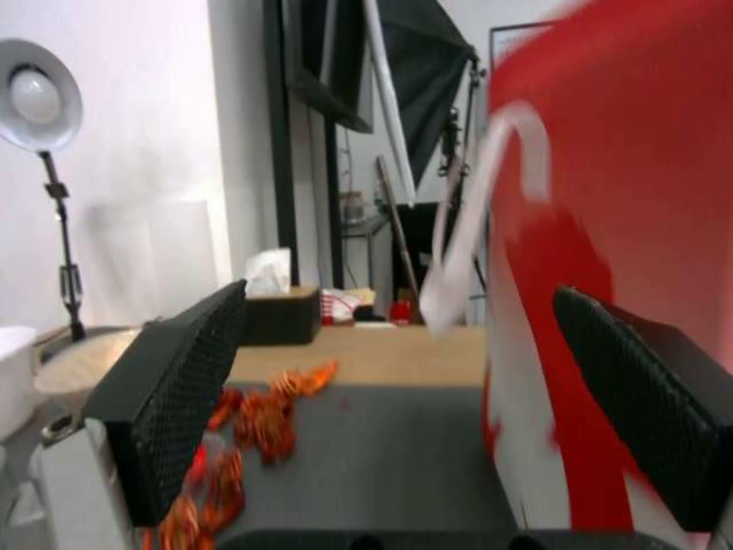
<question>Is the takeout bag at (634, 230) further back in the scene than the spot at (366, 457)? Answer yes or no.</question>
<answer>No</answer>
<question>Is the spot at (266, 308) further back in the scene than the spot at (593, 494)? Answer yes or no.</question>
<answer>Yes</answer>
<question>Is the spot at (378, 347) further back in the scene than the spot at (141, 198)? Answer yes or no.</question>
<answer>No</answer>
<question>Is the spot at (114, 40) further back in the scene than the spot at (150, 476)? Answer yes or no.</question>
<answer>Yes</answer>
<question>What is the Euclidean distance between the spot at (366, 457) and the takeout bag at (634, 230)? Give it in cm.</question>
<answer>34.3cm</answer>
